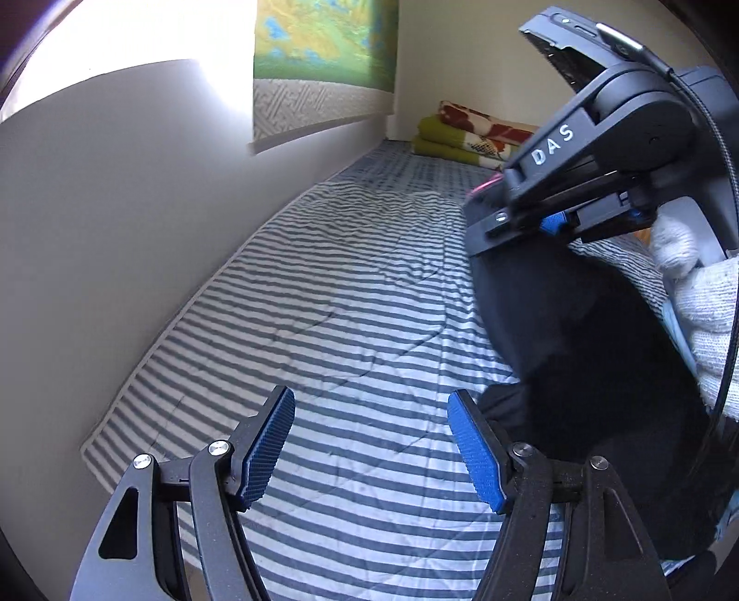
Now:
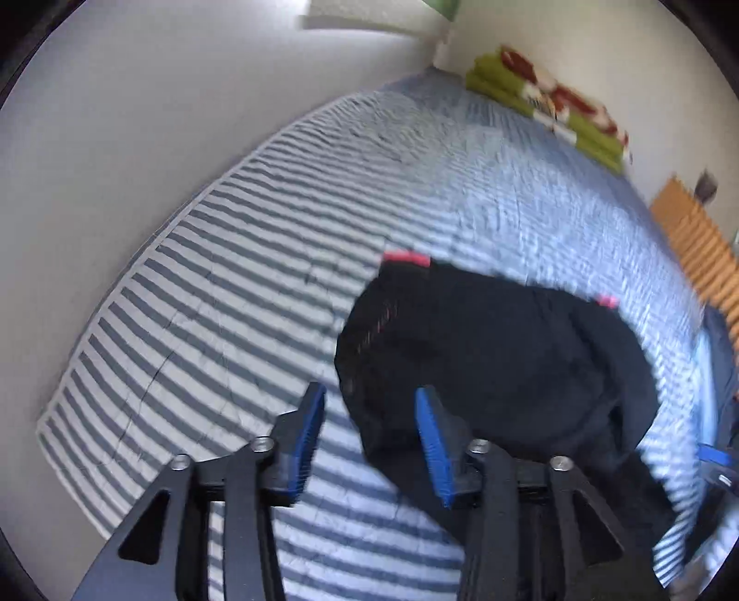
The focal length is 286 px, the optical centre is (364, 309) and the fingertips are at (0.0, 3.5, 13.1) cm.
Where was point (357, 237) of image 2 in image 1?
[307, 306]
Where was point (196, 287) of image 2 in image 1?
[202, 350]
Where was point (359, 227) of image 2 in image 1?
[309, 298]
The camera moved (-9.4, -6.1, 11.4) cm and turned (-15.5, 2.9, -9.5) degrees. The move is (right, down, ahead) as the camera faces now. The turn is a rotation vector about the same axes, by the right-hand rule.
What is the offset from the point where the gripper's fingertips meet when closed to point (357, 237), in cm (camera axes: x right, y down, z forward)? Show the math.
Same point in image 1: (307, 306)
Lens distortion: small
Corrected for the turn = (307, 306) rotated by (15.5, -2.9, 9.5) degrees = (297, 215)
Shift in x = 297 - 357 = -60 px
Pixels from centre = 297 - 364 = -67 px
Depth = (focal length · move right - pixels from centre · move ahead) / shift = (286 · (-9.4) - (-67) · 11.4) / (-60) = (-2688.4 - (-763.8)) / (-60) = -1924.6 / (-60) = 32.1 cm
Right of the camera = (x - centre x) · depth / focal length = (357 - 364) · 32.1 / 286 = -0.8 cm
Down from the camera = (y - centre y) · depth / focal length = (237 - 309) · 32.1 / 286 = -8.1 cm
Offset = (right, down, depth) - fingertips = (-0.8, -8.1, 32.1) - (0.0, 3.5, 13.1) = (-0.8, -11.6, 19.0) cm
Is that point where the fingertips would close? no
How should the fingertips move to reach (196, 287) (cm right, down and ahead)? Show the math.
Same point in image 1: (202, 350)
Lens distortion: too large to triangulate
Depth ≈ 26.0 cm
Right of the camera ≈ -17.6 cm
Down from the camera ≈ -2.3 cm
Offset = (right, down, depth) - fingertips = (-17.6, -2.3, 26.0) - (0.0, 3.5, 13.1) = (-17.6, -5.8, 12.9) cm
Is that point where the fingertips would close? no
